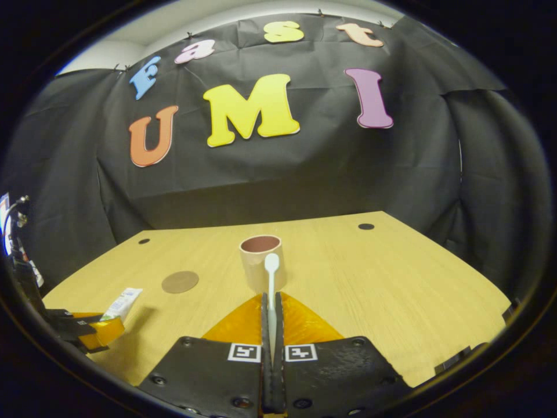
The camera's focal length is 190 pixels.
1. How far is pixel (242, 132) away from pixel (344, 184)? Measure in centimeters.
43.9 cm
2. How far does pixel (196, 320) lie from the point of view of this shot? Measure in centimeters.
23.7 cm
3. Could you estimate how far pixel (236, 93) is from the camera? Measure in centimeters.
58.6 cm
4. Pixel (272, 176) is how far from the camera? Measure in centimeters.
65.7 cm
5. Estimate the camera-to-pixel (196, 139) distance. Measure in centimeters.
63.5 cm
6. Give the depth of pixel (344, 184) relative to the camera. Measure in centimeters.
65.3 cm
